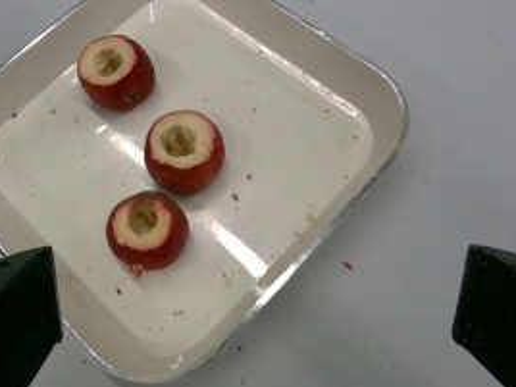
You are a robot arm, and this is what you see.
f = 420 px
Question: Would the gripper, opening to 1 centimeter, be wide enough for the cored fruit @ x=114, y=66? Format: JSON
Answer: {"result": false}

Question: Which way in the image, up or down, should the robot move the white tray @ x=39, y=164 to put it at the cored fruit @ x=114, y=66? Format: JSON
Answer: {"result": "up"}

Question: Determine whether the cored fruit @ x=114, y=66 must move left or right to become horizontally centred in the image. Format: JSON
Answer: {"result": "right"}

